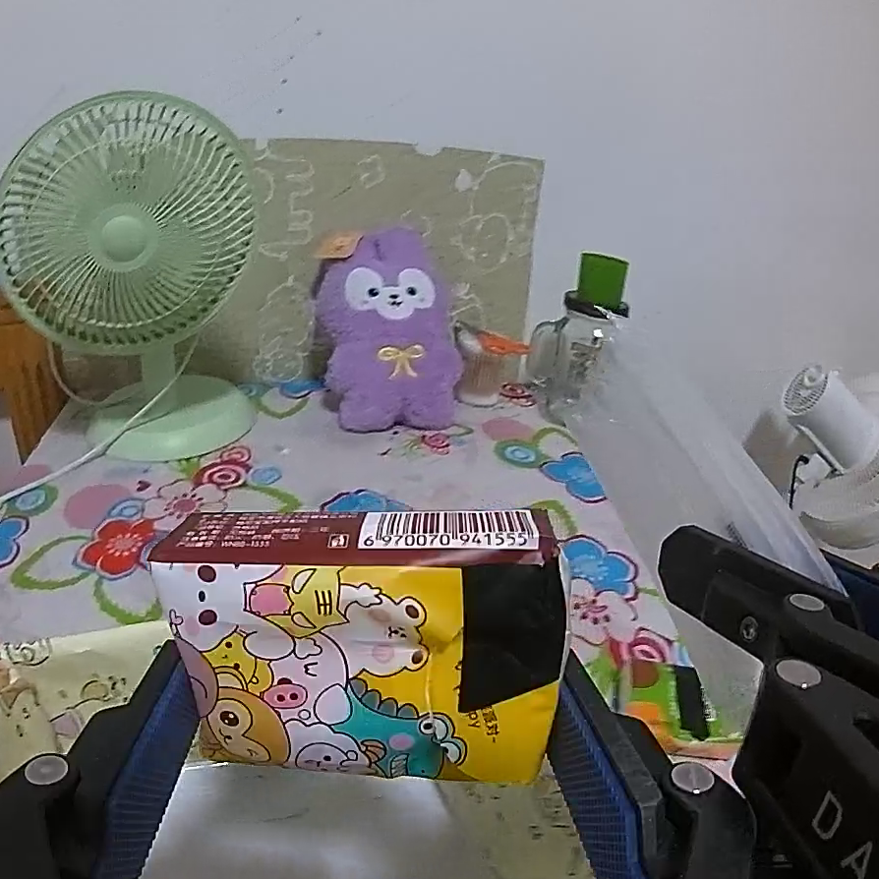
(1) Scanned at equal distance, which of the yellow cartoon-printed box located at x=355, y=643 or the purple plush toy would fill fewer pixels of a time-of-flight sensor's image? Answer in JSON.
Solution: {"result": "the yellow cartoon-printed box"}
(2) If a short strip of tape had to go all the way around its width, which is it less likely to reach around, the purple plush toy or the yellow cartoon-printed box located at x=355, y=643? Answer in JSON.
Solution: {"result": "the purple plush toy"}
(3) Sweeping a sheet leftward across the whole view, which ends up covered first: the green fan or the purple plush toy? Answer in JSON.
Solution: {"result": "the purple plush toy"}
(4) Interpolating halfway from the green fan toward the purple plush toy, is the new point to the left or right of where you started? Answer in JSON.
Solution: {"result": "right"}
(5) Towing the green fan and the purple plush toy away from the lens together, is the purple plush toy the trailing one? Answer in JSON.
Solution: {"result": "no"}
